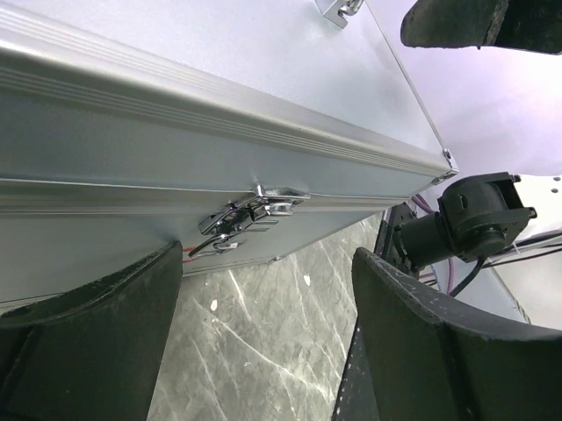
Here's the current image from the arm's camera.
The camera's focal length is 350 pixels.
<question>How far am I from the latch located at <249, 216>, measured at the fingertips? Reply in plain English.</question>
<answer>The gap from the gripper tips to the latch located at <249, 216> is around 0.030 m.</answer>
